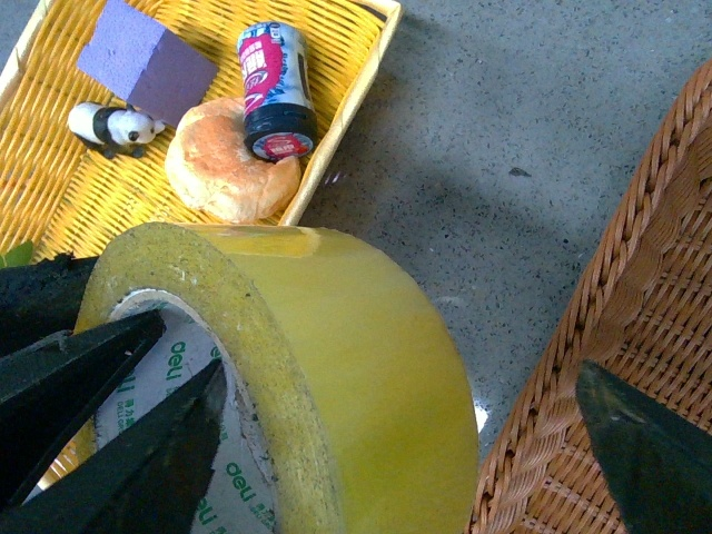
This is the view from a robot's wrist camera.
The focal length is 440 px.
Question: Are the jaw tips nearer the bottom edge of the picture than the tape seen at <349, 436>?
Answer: no

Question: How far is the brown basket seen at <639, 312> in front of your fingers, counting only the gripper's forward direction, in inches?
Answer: roughly 4.7 inches

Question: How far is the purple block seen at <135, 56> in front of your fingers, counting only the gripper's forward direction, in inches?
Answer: roughly 10.2 inches

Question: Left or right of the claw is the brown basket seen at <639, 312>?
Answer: right

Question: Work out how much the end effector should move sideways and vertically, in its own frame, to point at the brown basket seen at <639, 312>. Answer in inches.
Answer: 5.7 inches right, then 2.7 inches down

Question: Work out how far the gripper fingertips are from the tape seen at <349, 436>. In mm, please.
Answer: roughly 25 millimeters

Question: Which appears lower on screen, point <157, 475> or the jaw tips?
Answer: point <157, 475>

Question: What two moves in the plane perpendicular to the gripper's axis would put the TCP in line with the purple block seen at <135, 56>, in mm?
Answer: 161 millimeters left, then 47 millimeters up

